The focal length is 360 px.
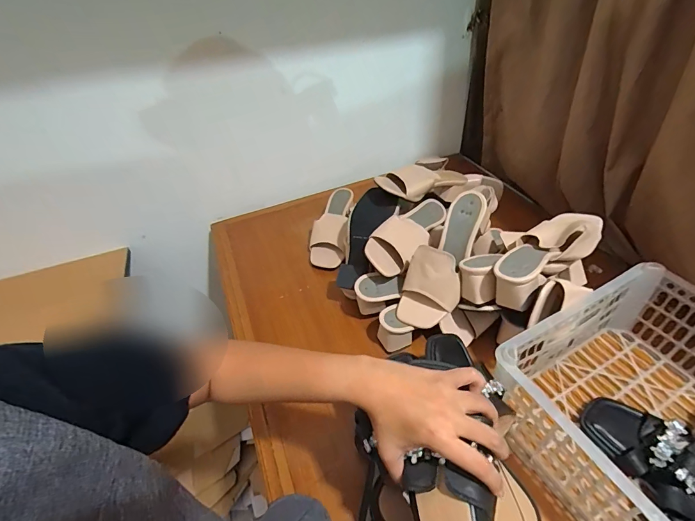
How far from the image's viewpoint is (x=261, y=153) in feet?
3.064

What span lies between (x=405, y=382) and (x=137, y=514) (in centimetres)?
21.0

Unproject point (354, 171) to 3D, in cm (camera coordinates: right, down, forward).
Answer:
(2.0, -26.7, 108.2)

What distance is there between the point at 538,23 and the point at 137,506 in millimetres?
962

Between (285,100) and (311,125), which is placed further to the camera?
(311,125)

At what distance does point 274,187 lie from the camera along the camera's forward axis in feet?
3.431

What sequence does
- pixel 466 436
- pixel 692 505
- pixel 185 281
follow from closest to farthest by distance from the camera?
pixel 466 436 < pixel 692 505 < pixel 185 281

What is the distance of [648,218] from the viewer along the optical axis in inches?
24.59

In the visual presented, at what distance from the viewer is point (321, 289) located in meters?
0.750

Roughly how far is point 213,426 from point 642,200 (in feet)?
4.042

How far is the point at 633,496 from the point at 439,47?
957 millimetres

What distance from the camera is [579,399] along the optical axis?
53.3cm

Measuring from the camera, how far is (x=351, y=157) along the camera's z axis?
104.6cm

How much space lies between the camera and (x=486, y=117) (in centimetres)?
101.3

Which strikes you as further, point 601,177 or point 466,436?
point 601,177

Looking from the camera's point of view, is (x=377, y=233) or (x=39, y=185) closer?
(x=377, y=233)

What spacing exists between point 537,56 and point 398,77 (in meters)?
0.320

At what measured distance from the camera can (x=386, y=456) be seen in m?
0.321

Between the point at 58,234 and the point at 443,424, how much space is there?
0.996 m

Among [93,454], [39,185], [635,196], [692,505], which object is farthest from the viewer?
[39,185]

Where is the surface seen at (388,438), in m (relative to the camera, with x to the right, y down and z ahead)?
(0.036, 0.156, 0.315)

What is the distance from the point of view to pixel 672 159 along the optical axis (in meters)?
0.548

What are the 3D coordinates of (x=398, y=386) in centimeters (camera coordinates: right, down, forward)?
(4.5, 11.1, 31.8)
